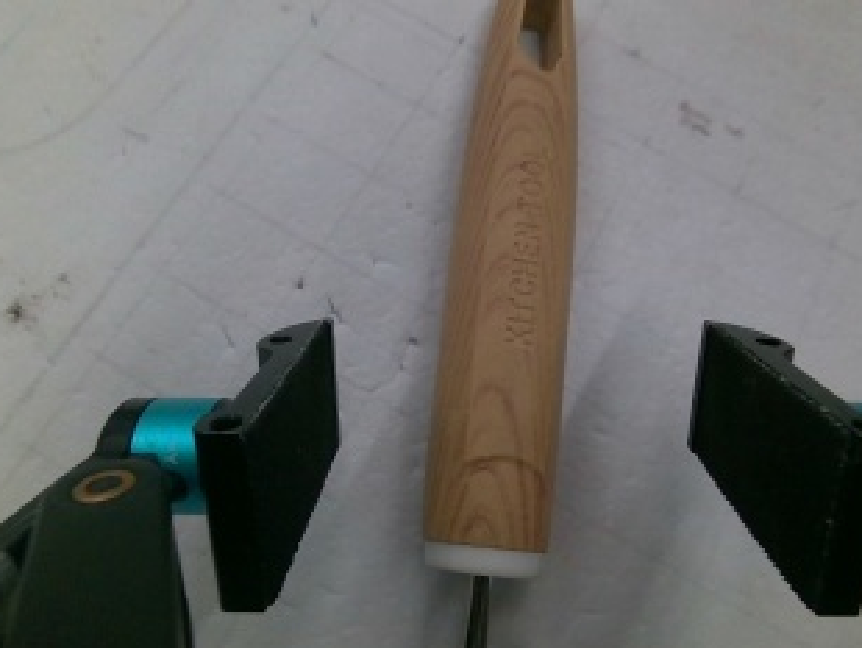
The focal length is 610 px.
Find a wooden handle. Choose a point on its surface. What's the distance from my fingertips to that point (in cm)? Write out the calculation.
Where the fingertips would meet: pixel (510, 373), depth ≈ 11.4 cm
Wooden handle: pixel (504, 315), depth ≈ 10.3 cm
Forward = object depth - fingertip depth = 10.3 - 11.4 = -1.1 cm
Right of the fingertips ≈ -0.2 cm
Down from the fingertips ≈ -1.1 cm
Straight-line distance = sqrt(forward^2 + right^2 + down^2) = sqrt((-1.1)^2 + (-0.2)^2 + (-1.1)^2) = 1.6 cm
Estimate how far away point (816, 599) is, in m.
0.070
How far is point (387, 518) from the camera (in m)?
0.112
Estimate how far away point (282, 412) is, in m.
0.075
